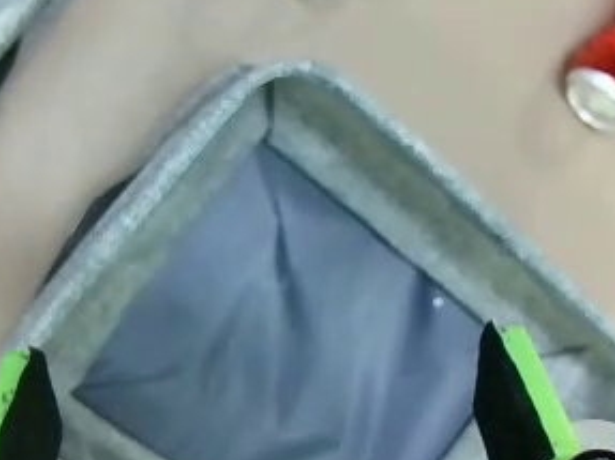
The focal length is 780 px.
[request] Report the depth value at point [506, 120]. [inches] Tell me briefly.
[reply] Close to 18in.
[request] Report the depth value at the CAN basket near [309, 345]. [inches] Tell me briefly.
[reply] Approximately 16in.
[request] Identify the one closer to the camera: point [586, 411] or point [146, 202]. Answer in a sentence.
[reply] Point [146, 202] sits closer.
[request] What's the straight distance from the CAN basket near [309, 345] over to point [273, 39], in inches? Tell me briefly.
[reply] About 6in.
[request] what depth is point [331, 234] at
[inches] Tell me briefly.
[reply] Roughly 16in from the viewpoint.
